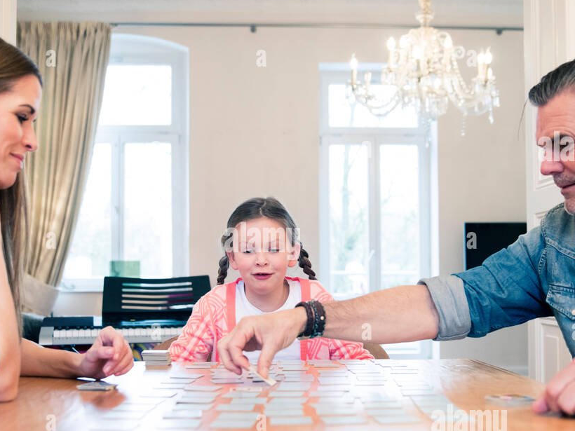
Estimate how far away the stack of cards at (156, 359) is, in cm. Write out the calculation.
Edge pixels: (142, 359), (170, 356)
Real size ≈ 7.1 cm
Size in pixels = sqrt((170 - 142)^2 + (359 - 356)^2) = 28 px
Focal length ≈ 650 px
Depth = focal length * real size / size in pixels = 650 * 7.1 / 28 = 164.8 cm
